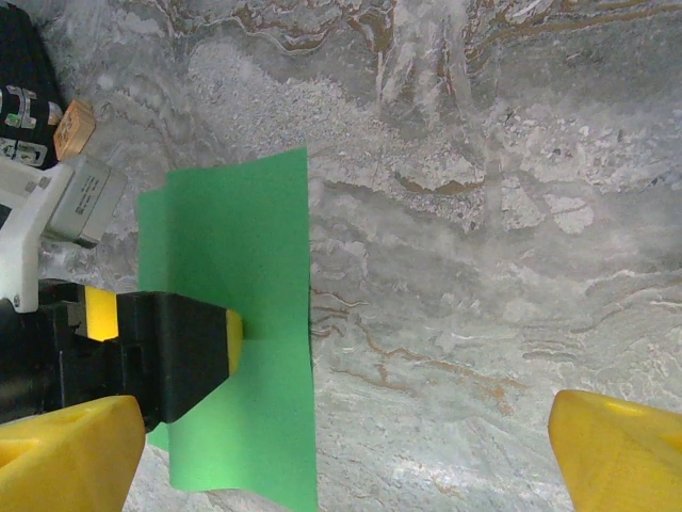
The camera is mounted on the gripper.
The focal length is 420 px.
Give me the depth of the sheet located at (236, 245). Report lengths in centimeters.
Somewhere near 25 cm.

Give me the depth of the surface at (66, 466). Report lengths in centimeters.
Somewhere near 7 cm.

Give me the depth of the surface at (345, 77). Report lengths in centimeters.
Somewhere near 20 cm.

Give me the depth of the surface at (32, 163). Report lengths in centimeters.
Somewhere near 42 cm.

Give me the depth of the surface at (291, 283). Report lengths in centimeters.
Somewhere near 23 cm.

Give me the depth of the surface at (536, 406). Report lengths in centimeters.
Somewhere near 15 cm.

